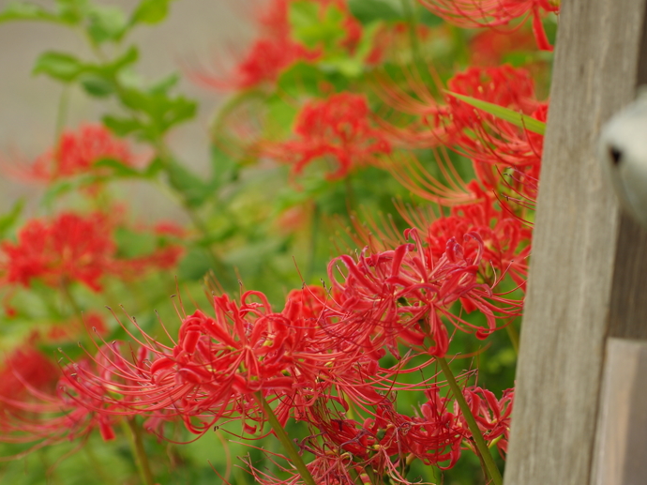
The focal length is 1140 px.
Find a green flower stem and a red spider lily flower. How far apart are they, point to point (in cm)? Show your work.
Green flower stem: pixel (477, 439), depth: about 68.5 cm
Red spider lily flower: pixel (217, 366), depth: about 66.0 cm
Difference across the image: about 15.8 cm
Depth difference = 68.5 - 66.0 = 2.5 cm
Straight-line distance = sqrt(difference across the image^2 + depth difference^2) = sqrt(15.8^2 + 2.5^2) = 16.0 cm
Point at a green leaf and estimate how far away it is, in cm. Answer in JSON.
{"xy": [504, 113], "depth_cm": 68.2}
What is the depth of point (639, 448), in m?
0.612
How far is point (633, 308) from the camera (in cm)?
62.1
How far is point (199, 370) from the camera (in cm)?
65.1
